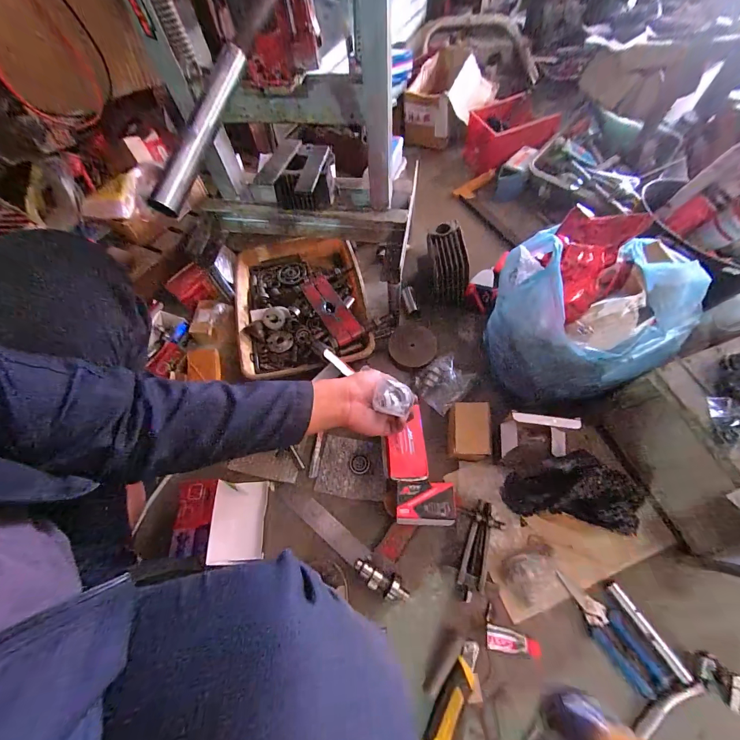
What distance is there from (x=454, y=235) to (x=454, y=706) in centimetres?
78.3

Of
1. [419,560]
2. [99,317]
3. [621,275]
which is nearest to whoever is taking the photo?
[621,275]

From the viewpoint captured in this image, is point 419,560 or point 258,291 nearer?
point 419,560

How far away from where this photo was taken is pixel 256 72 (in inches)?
17.10

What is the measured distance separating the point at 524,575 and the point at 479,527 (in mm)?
83

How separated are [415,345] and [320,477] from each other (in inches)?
12.64

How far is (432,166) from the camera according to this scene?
1058 millimetres

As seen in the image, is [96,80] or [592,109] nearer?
[96,80]

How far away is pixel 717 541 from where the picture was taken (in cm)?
46.5

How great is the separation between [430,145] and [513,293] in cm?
85.7

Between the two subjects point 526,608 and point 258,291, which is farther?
point 258,291

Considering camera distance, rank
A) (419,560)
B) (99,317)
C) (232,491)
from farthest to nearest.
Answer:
(99,317)
(232,491)
(419,560)

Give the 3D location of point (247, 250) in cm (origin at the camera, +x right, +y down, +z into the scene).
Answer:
(-30.8, -30.2, 82.6)

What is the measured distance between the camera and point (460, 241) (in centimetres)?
69.3

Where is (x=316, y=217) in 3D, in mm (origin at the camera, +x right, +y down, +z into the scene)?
(-104, -294, 632)

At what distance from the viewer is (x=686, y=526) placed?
49.1cm

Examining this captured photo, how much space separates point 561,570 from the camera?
1.695 feet

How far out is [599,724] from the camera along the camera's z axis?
298 millimetres

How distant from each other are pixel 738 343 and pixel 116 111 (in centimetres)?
120.9

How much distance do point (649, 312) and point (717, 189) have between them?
0.332m

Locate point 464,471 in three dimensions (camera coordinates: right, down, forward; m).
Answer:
(0.171, 0.184, 0.593)

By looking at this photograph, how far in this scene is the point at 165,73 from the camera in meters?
0.486

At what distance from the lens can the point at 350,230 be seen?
665 mm
